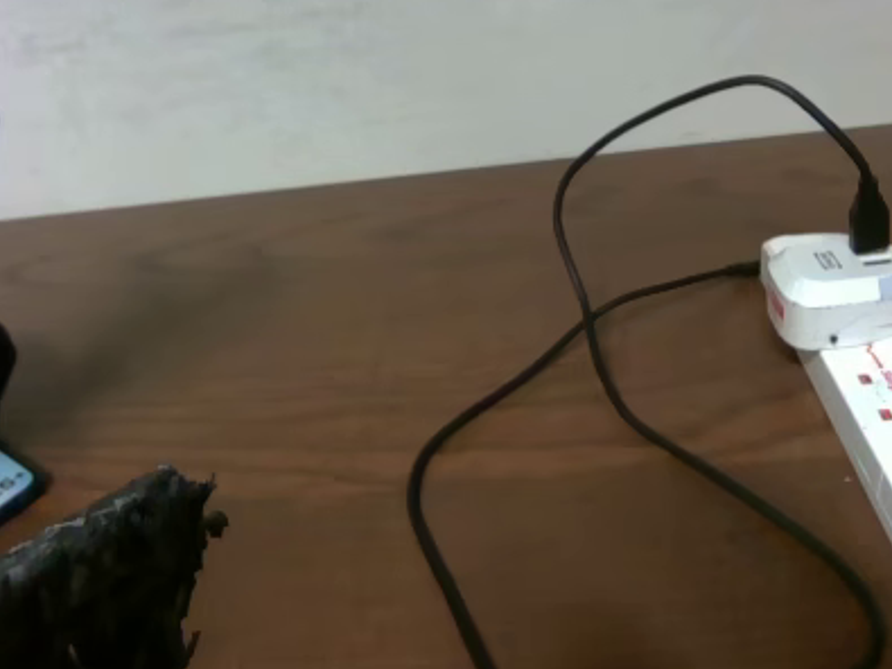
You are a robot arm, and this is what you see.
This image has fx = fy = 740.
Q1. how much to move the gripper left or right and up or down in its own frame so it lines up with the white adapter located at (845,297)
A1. You'd move 13.0 centimeters to the right and 7.6 centimeters down.

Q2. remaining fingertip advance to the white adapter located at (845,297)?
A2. Close to 21.3 centimeters.

